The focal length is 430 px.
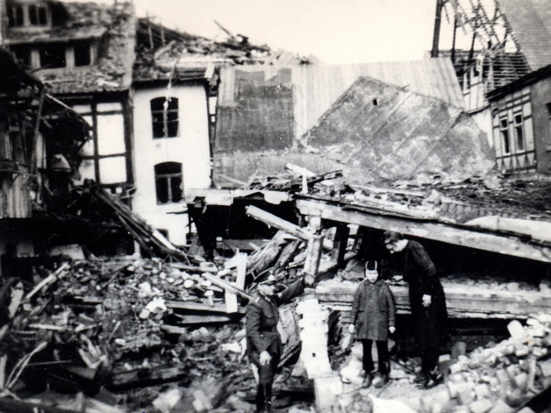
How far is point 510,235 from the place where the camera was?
573 centimetres

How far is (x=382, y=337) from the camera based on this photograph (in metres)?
5.90

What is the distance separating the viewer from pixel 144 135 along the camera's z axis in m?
18.2

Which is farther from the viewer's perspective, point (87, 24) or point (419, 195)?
point (87, 24)

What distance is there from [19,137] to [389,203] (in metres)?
10.5

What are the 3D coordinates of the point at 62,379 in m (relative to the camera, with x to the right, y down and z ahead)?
(-3.72, 3.02, 7.33)

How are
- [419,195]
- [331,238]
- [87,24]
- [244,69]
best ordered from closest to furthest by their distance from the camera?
1. [419,195]
2. [331,238]
3. [244,69]
4. [87,24]

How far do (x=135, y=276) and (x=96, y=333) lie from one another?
2.04m

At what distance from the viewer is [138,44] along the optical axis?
19.2 metres

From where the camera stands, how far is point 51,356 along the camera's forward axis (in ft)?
26.0

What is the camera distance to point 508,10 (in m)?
15.3

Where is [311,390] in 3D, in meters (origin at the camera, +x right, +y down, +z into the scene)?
(0.56, 2.86, 6.62)

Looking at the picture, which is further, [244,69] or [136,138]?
[136,138]

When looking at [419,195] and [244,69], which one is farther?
[244,69]

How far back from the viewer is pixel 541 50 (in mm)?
15438

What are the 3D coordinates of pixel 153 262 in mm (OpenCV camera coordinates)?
(-3286, 1517, 11409)

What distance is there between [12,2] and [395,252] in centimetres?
1921

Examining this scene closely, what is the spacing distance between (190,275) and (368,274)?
6021 mm

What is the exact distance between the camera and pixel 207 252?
500 inches

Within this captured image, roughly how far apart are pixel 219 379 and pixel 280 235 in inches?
165

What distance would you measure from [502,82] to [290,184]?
13647 mm

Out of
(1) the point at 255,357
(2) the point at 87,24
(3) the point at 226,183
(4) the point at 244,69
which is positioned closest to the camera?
(1) the point at 255,357

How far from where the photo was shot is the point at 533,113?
16.2 m
